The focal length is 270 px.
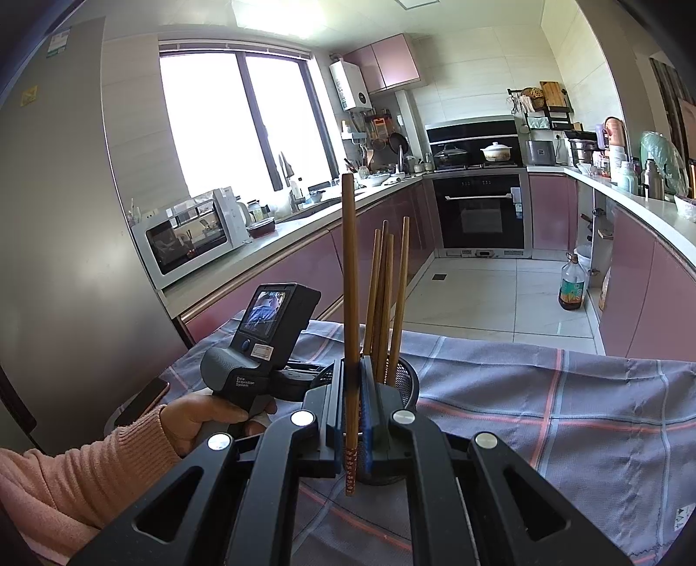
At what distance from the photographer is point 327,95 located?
1833mm

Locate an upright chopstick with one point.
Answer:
(349, 261)

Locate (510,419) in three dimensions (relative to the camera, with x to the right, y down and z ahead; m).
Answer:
(0.158, 0.116, 0.210)

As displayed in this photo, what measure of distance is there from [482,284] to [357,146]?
1.603 metres

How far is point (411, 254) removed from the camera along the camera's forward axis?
6.375 ft

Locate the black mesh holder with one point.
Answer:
[407,388]

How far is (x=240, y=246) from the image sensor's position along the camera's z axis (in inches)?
39.27

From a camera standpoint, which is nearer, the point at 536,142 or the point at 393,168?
the point at 536,142

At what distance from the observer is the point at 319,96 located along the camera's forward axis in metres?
1.858

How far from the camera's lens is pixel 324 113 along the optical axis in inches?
76.54

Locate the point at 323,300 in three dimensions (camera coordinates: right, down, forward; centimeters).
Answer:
(-10.9, -0.3, 111.9)

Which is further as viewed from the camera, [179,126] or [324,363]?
[179,126]

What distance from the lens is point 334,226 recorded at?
3.757 ft

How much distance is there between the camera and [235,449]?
6.5 cm

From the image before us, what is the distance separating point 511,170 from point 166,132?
2278mm

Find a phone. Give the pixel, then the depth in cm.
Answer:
(144, 401), 37.1 cm

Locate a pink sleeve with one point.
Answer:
[130, 461]

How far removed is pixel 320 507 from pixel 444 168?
242.5 centimetres

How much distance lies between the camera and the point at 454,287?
187.4 cm

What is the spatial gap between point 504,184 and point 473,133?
0.671 m

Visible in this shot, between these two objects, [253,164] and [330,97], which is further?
[330,97]
